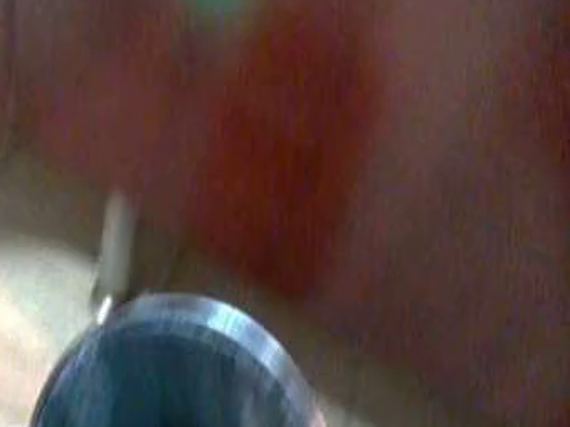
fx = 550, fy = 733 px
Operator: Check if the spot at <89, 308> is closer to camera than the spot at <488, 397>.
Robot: No.
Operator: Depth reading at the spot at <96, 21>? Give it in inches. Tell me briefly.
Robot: 19.7 in.
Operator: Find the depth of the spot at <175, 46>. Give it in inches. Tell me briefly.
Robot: It's roughly 19.6 in from the lens.
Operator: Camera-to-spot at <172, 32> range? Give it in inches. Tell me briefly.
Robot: It's 19.4 in away.
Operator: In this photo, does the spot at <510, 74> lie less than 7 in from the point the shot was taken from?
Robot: No.
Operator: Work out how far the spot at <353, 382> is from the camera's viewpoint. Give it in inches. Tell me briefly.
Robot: It's about 31.9 in away.
